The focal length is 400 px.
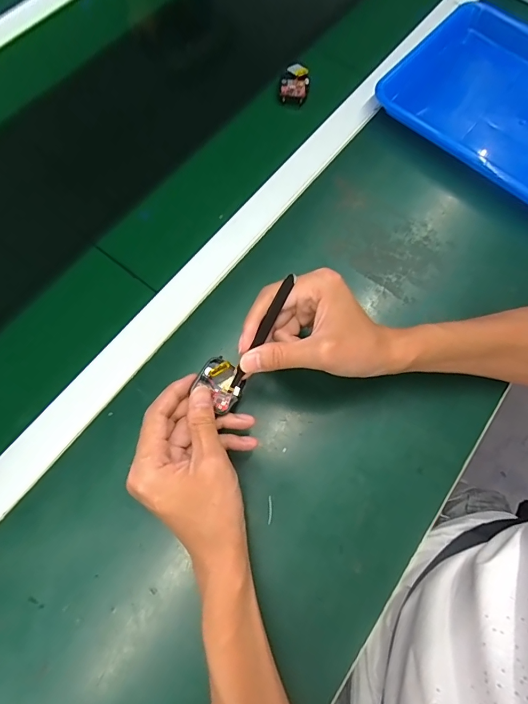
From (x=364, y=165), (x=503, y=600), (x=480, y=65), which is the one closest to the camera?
(x=503, y=600)

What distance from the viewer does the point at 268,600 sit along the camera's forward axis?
1.084 ft

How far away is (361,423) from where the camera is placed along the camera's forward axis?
38.4 cm

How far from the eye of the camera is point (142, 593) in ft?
1.074

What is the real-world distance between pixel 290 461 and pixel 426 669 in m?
0.185

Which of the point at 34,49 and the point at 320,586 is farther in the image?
the point at 34,49

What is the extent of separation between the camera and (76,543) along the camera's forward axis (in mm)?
339

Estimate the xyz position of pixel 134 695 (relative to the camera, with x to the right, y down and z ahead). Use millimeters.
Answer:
(-100, 266, 312)

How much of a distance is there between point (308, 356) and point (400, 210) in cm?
26.1

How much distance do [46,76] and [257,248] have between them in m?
1.072

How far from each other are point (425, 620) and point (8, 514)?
1.207 feet

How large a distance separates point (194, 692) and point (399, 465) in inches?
9.75

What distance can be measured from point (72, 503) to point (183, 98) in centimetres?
129.8

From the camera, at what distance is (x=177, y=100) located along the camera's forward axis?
1249 mm

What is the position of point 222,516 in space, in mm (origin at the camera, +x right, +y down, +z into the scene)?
(-29, 116, 284)

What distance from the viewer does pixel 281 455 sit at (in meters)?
0.369

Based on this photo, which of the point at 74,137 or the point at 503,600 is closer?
the point at 503,600

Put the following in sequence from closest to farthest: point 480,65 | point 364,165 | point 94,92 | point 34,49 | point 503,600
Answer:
1. point 503,600
2. point 364,165
3. point 480,65
4. point 34,49
5. point 94,92

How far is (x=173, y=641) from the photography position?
0.324 m

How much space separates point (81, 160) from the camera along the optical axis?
1271mm

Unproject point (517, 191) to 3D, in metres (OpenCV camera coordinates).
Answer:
(0.295, -0.186, 0.469)

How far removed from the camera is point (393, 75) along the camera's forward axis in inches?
19.52

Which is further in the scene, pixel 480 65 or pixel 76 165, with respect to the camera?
pixel 76 165
